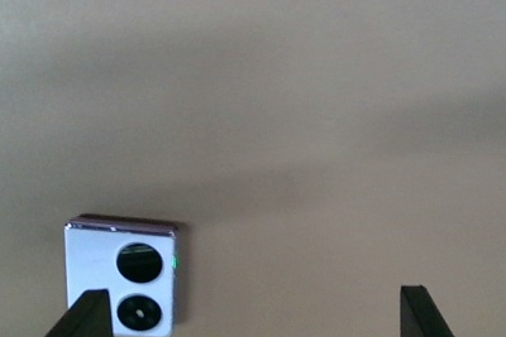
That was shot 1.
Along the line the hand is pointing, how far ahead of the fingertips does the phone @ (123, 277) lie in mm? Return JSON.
{"answer_mm": 154}
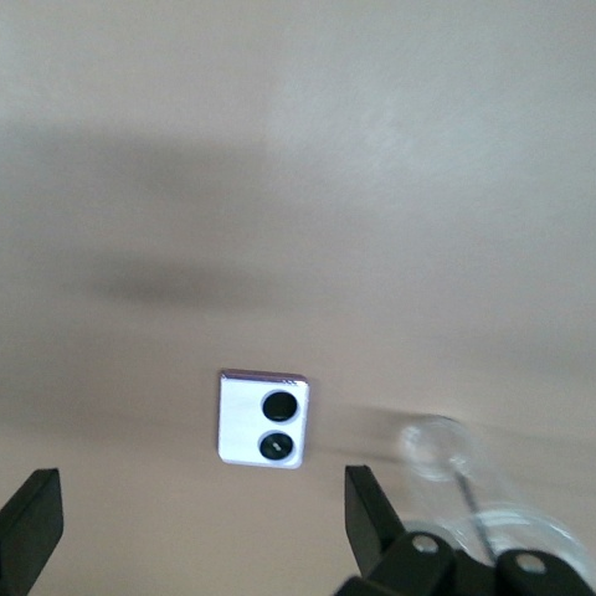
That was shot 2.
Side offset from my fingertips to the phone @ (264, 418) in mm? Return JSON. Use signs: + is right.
{"right_mm": 38}
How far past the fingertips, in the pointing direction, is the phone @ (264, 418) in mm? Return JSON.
{"answer_mm": 250}
